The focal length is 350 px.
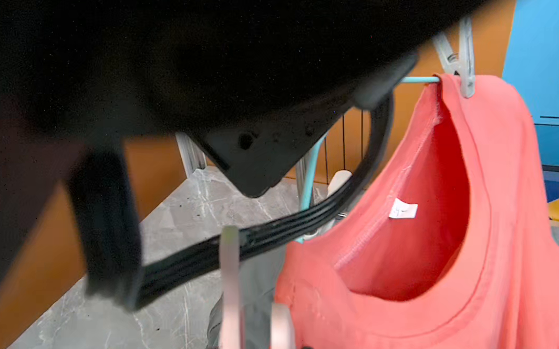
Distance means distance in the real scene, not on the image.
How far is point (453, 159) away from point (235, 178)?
17.0 centimetres

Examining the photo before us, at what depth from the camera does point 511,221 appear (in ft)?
0.70

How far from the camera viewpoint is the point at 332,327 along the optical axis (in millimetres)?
123

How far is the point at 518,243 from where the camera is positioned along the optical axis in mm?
260

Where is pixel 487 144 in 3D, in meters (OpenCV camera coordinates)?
(0.135, -0.019, 0.238)

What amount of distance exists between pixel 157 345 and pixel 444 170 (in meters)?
0.43

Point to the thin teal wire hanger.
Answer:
[419, 80]

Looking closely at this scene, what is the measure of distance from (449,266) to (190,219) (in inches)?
23.04

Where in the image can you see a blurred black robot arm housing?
(94, 21)

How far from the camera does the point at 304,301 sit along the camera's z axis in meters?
0.12

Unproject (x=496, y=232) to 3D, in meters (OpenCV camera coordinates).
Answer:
(0.118, 0.029, 0.202)

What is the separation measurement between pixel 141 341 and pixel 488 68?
0.63m

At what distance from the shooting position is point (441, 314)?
0.519 ft

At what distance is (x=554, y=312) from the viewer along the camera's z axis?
0.28 meters

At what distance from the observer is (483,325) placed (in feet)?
0.54

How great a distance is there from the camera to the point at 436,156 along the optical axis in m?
0.24
